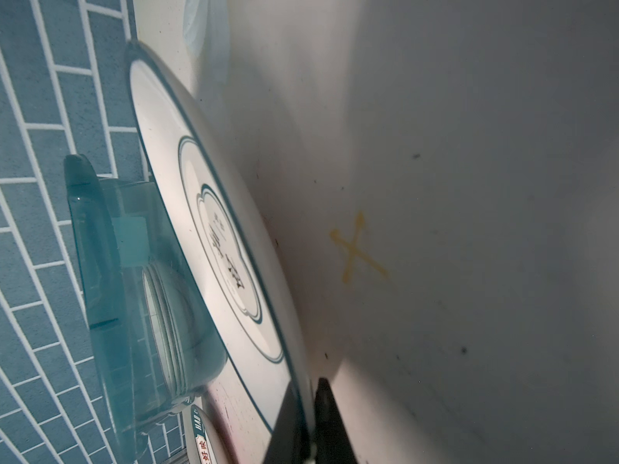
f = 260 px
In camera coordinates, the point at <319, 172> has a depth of 3.9 inches.
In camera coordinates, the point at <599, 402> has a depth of 1.9 inches.
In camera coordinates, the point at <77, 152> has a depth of 14.2 inches.
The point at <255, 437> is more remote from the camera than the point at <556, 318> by 6.3 inches.
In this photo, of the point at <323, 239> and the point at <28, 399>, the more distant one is the point at <28, 399>.
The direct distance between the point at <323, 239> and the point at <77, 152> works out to 16.9 inches.
